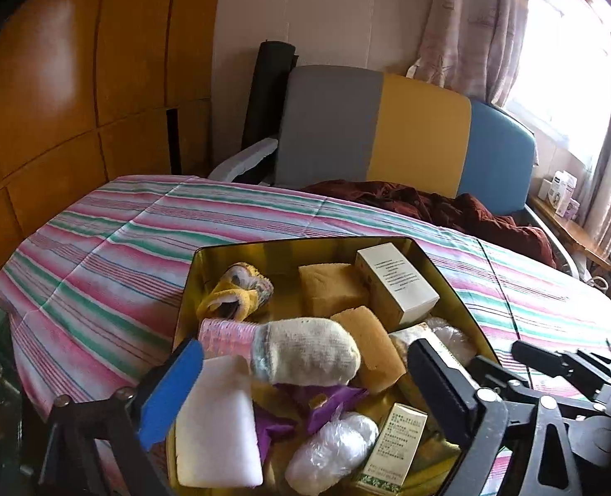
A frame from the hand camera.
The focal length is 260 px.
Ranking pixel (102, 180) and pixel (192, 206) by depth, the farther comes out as pixel (102, 180).
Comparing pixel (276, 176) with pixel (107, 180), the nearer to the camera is pixel (107, 180).
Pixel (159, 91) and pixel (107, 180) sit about forty-four centimetres from each other.
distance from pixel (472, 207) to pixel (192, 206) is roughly eighty-two centimetres
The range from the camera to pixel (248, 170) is eighty-six centimetres.
